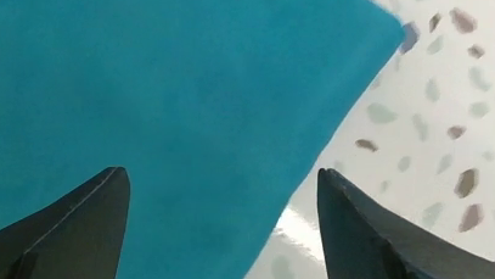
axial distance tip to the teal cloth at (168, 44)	11.8 cm
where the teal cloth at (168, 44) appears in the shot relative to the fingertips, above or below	above
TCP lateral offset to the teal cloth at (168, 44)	3.5 cm left
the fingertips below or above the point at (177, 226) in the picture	above
